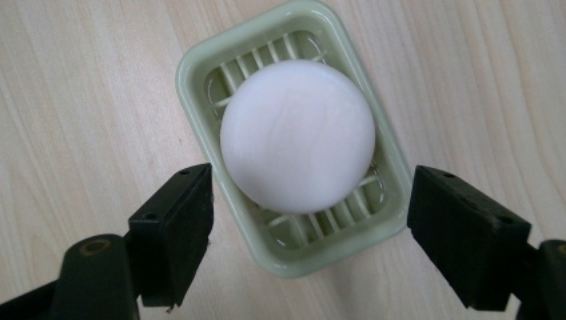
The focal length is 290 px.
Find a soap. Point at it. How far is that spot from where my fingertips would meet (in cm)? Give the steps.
Where the fingertips would meet: at (305, 176), depth ≈ 11.2 cm
Soap: at (298, 136), depth ≈ 11.5 cm
Ahead = object depth − fingertip depth = 11.5 − 11.2 = 0.3 cm
Right of the fingertips ≈ -0.3 cm
Down from the fingertips ≈ -1.6 cm
Straight-line distance = √(ahead² + right² + down²) = √(0.3² + (-0.3)² + (-1.6)²) = 1.7 cm
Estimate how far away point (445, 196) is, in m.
0.08
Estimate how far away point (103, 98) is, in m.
0.17
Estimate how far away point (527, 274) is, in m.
0.06
